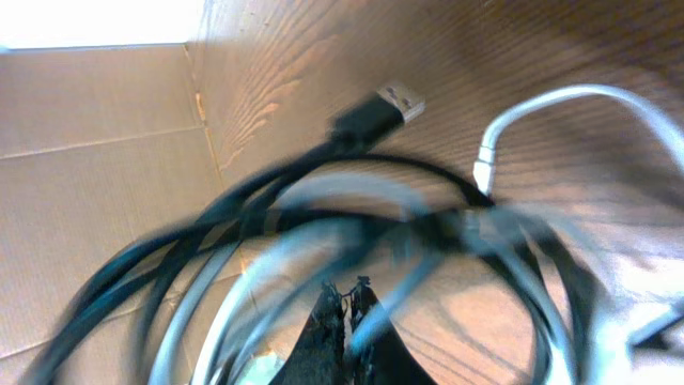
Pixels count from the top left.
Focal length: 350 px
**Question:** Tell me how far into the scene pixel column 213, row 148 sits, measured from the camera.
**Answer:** 87 cm

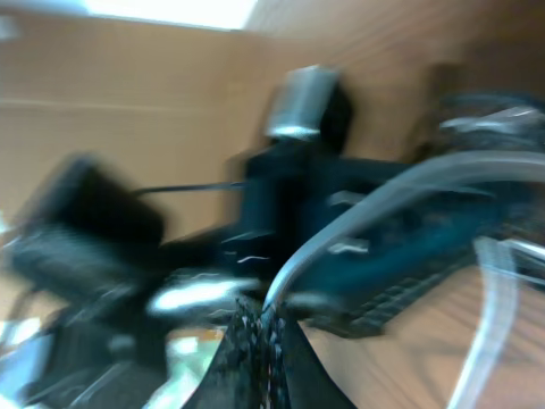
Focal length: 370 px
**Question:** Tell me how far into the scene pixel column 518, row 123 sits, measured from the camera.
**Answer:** 20 cm

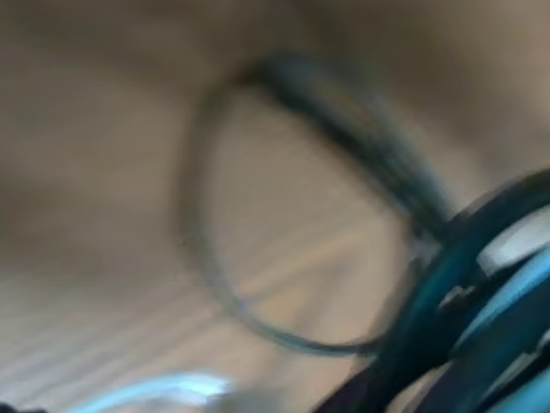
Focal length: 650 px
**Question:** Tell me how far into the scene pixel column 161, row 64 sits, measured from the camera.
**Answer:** 29 cm

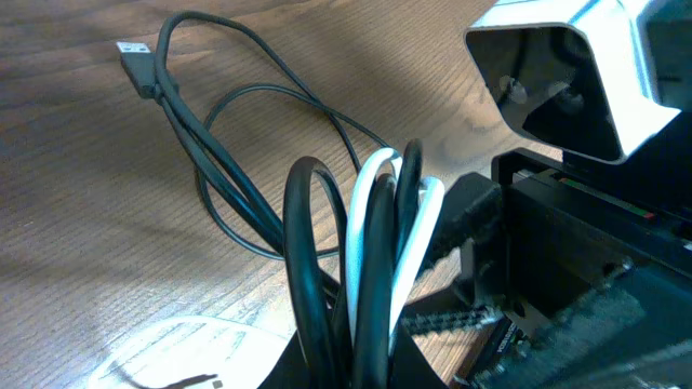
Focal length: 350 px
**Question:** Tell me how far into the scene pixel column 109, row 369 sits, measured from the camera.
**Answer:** 20 cm

